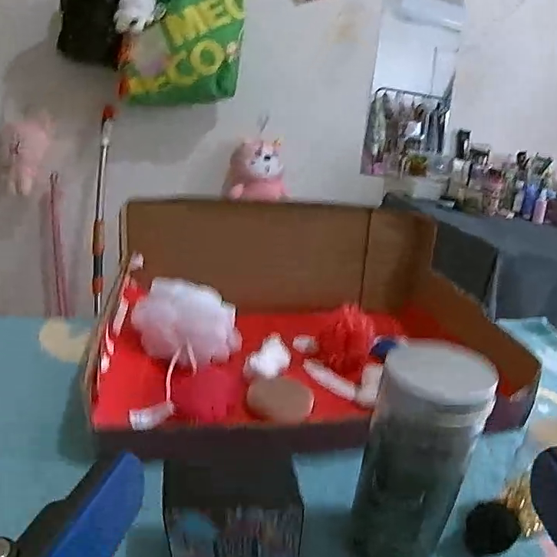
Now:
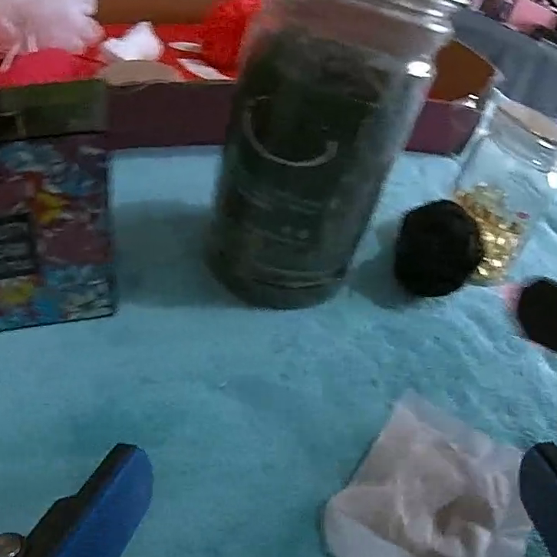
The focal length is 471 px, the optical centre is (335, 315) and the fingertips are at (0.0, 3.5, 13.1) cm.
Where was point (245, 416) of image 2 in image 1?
out of view
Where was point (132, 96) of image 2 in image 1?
[288, 432]
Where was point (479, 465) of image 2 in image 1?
out of view
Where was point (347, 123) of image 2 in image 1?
[430, 484]
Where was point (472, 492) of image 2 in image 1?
out of view
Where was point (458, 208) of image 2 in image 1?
[502, 506]
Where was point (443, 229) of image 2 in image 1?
[491, 525]
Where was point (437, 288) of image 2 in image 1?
[494, 550]
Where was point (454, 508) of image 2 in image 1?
out of view
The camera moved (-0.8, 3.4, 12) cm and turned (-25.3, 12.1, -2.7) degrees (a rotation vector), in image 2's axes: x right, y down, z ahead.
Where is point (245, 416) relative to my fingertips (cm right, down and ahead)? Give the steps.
Match in image 1: out of view, so can't triangulate
Depth by eye ≈ 13.3 cm
Right of the camera = (x - centre x) * depth / focal length = (245 - 335) * 13.3 / 471 = -2.5 cm
Down from the camera = (y - centre y) * depth / focal length = (416 - 315) * 13.3 / 471 = 2.9 cm
From the fingertips = (right, down, depth) - fingertips = (-2.5, 2.9, 13.3) - (0.0, 3.5, 13.1) = (-2.5, -0.6, 0.2) cm
Between the fingers? maybe
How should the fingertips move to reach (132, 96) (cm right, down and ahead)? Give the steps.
Match in image 1: (288, 432)
Lens distortion: too large to triangulate
Depth by eye ≈ 17.9 cm
Right of the camera ≈ -9.0 cm
Down from the camera ≈ -9.8 cm
From the fingertips = (right, down, depth) - fingertips = (-9.0, -9.8, 17.9) - (0.0, 3.5, 13.1) = (-9.0, -13.3, 4.8) cm
Between the fingers? no
